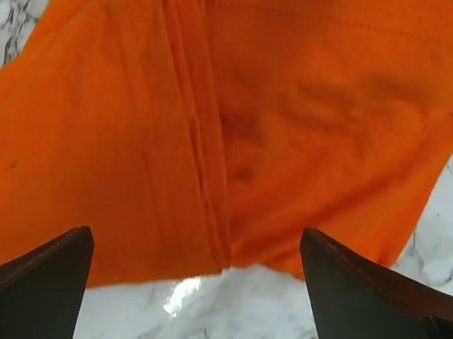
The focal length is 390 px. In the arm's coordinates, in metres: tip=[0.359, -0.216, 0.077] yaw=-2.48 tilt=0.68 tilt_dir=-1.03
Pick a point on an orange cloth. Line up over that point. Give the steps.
Orange cloth: pixel (208, 100)
Going straight down, the gripper lands at: (190, 221)
Gap right in the image: about 0.008 m
Gap up in the image: about 0.051 m
Image right, in the arm's axes = (cos(yaw), sin(yaw)) = (cos(-2.48), sin(-2.48)) = (-0.789, -0.614)
Image up, in the arm's axes = (-sin(yaw), cos(yaw)) = (0.614, -0.789)
Move = gap right * image right + gap up * image up = 0.008 * (-0.789, -0.614) + 0.051 * (0.614, -0.789) = (0.025, -0.045) m
Target = tip + move = (0.359, -0.216) + (0.025, -0.045) = (0.384, -0.261) m
Length of the move = sqrt(0.025^2 + (-0.045)^2) = 0.051 m
Already lined up (within 0.02 m)? 0.051 >= 0.02, so no
